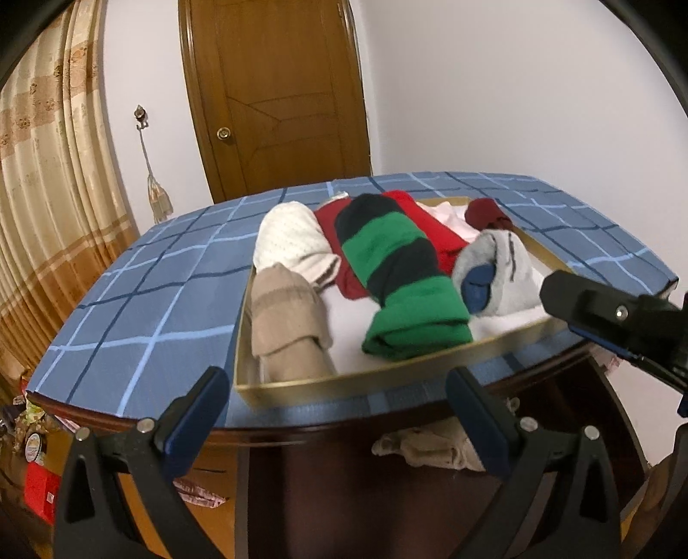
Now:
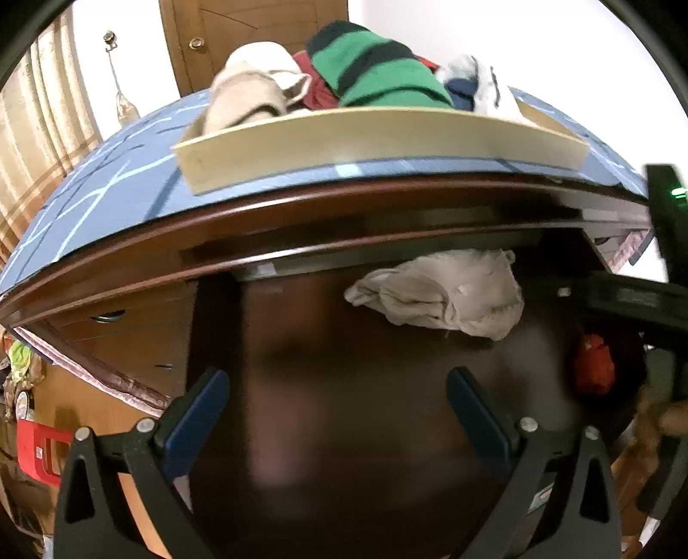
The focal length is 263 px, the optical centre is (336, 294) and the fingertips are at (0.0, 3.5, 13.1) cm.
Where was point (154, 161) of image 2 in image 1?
[199, 328]
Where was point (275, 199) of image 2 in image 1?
[320, 427]
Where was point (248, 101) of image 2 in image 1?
[291, 330]
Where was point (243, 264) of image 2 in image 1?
[288, 442]
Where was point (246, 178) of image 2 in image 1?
[296, 404]
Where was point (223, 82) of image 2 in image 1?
[265, 295]
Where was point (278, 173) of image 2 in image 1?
[323, 402]
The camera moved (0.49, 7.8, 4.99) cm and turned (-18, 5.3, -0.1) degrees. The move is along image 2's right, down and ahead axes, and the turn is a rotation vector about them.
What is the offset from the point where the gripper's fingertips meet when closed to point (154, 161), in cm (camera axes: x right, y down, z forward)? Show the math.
Same point in image 1: (199, 328)
Lens distortion: too large to triangulate
Depth by eye: about 16.6 cm
Right of the camera: about -15.9 cm
Down from the camera: about -11.6 cm
Offset = (right, down, depth) - fingertips = (-15.9, -11.6, 16.6) - (0.0, 3.5, 13.1) = (-15.9, -15.1, 3.5) cm
Between the fingers? no
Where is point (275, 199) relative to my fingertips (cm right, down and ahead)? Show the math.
Same point in image 1: (320, 427)
Lens distortion: too large to triangulate
Depth by eye: about 11.7 cm
Right of the camera: about -2.9 cm
Down from the camera: about -4.5 cm
Offset = (right, down, depth) - fingertips = (-2.9, -4.5, 11.7) - (0.0, 3.5, 13.1) = (-2.9, -8.0, -1.4) cm
Between the fingers? no
